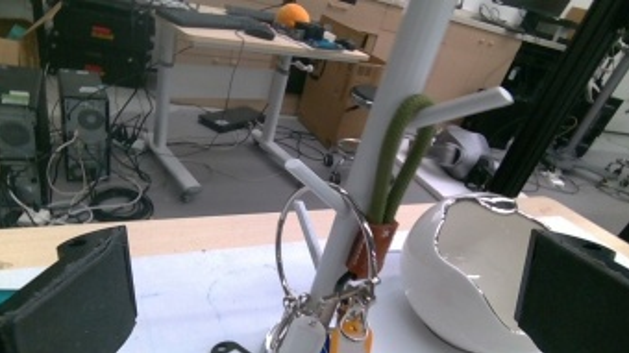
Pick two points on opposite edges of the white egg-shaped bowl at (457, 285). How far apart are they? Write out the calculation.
Physical span ≈ 12.2 cm
Edges: (464, 350), (478, 193)
Apparent span = sqrt((478 - 464)^2 + (350 - 193)^2) = 158 px
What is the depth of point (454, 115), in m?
0.17
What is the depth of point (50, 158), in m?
1.37
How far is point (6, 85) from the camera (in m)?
1.28
